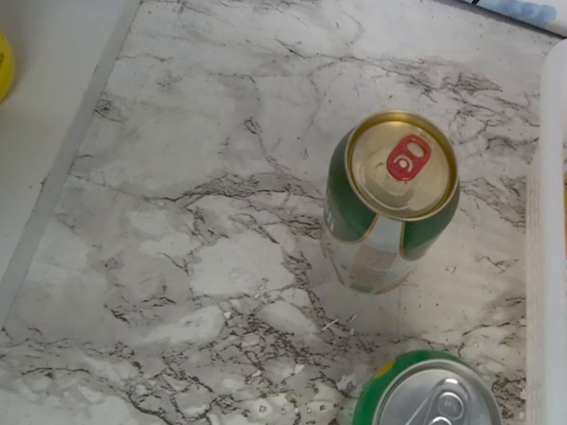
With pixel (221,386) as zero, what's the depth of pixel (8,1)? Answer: 76 millimetres
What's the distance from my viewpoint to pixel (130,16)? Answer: 374 millimetres
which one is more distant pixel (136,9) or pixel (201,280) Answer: pixel (136,9)
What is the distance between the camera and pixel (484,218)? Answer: 316 millimetres
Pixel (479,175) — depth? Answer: 328 millimetres
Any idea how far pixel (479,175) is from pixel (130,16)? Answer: 269 millimetres
